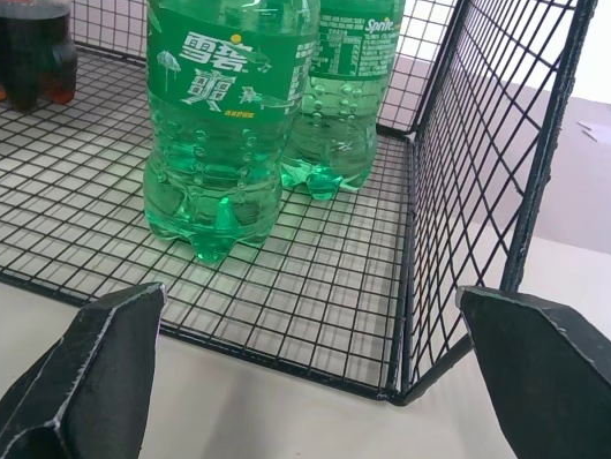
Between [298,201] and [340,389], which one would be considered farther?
[298,201]

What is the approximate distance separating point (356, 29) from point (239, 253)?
0.116 meters

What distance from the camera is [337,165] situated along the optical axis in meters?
0.253

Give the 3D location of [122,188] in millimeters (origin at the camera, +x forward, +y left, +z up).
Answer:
(226, 92, 21)

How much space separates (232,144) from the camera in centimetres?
16.8

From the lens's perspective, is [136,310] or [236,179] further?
[236,179]

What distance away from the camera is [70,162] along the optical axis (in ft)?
0.770

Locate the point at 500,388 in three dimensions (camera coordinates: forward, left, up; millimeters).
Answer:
(88, -37, -30)

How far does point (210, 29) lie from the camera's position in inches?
5.73

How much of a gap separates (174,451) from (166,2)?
0.452ft

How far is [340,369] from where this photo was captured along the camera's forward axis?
0.539 feet

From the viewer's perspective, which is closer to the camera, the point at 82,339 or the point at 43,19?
the point at 82,339

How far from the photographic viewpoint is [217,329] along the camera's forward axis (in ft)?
0.549

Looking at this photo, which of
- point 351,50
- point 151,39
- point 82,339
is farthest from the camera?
point 351,50

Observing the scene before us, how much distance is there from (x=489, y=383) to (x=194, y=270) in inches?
5.14

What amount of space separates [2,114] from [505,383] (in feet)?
0.952

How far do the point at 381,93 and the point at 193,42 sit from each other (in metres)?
0.121

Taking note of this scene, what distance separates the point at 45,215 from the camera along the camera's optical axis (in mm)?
196

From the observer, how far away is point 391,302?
0.663 ft

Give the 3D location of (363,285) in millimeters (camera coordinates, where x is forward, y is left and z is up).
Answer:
(209, -26, -26)

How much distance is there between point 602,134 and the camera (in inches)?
19.64

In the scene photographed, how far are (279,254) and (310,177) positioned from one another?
0.057 m

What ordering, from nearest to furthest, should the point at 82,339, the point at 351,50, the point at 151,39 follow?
the point at 82,339
the point at 151,39
the point at 351,50
